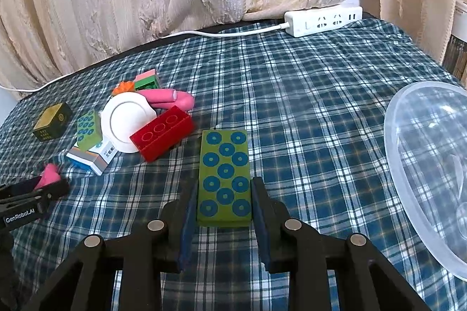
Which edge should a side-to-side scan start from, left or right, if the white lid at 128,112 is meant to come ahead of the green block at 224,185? Left
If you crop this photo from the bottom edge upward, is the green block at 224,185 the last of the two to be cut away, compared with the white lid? No
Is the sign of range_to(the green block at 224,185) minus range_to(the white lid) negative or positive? Negative
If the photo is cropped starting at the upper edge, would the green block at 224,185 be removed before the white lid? No
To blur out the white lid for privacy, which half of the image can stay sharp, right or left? Right
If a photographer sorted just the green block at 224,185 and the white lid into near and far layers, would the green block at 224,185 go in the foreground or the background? The foreground
